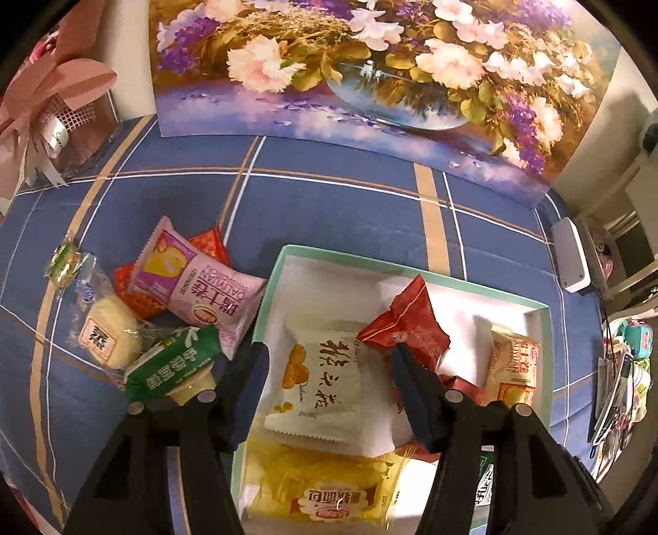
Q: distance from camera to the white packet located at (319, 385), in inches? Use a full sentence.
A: The white packet located at (319, 385) appears at a camera distance of 6.3 in.
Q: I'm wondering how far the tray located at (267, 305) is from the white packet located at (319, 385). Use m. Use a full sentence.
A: Going straight from the white packet located at (319, 385) to the tray located at (267, 305) covers 0.066 m.
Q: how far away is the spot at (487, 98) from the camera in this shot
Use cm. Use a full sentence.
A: From where the picture was taken, the spot at (487, 98) is about 19.1 cm away.
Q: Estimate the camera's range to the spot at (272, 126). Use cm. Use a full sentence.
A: The estimated depth of the spot at (272, 126) from the camera is 26.1 cm.
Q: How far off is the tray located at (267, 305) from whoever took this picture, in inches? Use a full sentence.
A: The tray located at (267, 305) appears at a camera distance of 6.8 in.
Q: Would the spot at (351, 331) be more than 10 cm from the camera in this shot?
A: yes
